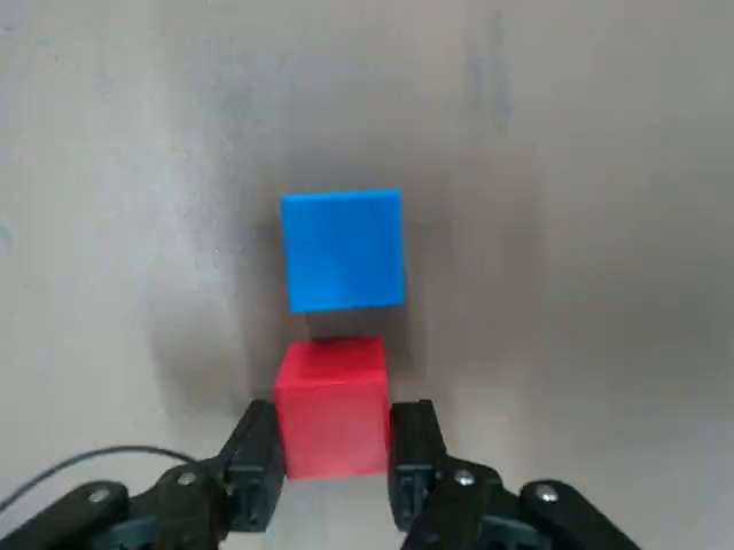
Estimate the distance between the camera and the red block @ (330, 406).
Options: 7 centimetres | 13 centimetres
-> 13 centimetres
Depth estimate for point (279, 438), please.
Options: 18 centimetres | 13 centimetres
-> 13 centimetres
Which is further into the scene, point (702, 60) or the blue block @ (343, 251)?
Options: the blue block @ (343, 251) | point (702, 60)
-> point (702, 60)
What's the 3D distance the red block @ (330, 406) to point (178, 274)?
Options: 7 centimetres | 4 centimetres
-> 7 centimetres
